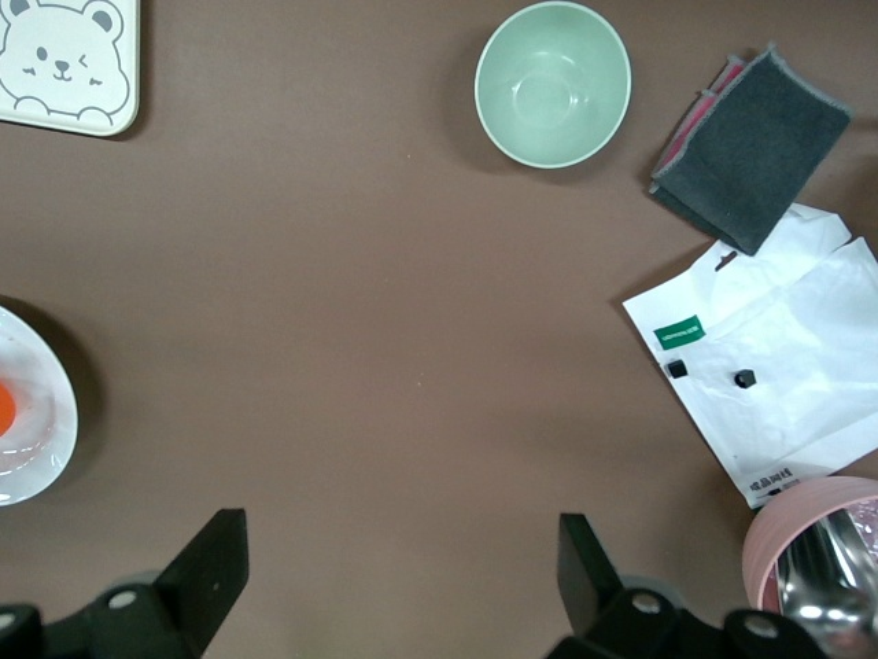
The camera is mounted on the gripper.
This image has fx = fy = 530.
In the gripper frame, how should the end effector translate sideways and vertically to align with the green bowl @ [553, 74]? Right by 10.8 cm, up by 24.2 cm
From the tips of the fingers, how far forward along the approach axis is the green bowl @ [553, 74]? 31.2 cm
